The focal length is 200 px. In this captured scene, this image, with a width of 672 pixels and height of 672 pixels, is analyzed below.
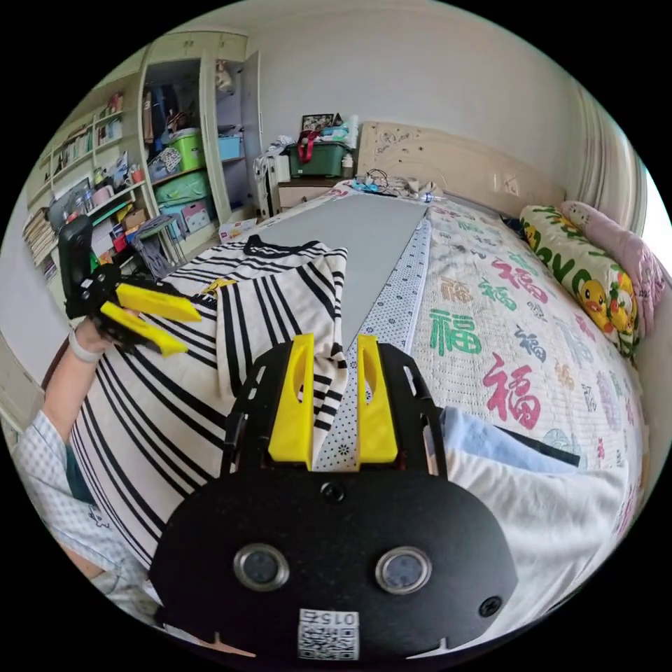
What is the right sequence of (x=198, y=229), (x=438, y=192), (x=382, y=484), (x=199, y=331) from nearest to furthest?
1. (x=382, y=484)
2. (x=199, y=331)
3. (x=438, y=192)
4. (x=198, y=229)

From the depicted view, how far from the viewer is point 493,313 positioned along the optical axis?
31.4cm

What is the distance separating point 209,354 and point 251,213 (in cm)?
253.1

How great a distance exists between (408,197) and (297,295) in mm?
1280

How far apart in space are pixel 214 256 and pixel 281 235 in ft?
0.65

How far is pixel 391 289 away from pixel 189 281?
0.44 meters

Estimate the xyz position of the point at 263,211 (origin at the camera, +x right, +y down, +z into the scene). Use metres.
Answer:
(-0.708, -1.233, 1.591)

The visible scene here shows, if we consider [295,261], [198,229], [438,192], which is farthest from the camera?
[198,229]

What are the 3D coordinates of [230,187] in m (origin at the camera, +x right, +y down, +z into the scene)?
(-1.272, -1.816, 1.737)

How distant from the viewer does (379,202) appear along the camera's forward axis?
0.85 metres

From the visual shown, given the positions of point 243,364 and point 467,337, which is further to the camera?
point 467,337

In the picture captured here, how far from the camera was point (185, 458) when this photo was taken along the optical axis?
15.1cm

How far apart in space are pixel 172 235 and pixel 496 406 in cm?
218.4

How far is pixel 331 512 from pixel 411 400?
2.08 inches

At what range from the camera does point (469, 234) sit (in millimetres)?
655

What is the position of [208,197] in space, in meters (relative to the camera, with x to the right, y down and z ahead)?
(-1.316, -1.451, 1.457)

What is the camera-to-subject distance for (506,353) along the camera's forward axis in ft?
0.83

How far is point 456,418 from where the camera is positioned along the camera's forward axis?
6.01 inches

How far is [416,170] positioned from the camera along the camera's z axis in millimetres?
1204

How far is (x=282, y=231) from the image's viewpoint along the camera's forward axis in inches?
21.18

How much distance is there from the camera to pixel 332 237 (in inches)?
19.31

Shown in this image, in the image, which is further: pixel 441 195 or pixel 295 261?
pixel 441 195

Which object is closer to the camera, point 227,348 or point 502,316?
point 227,348
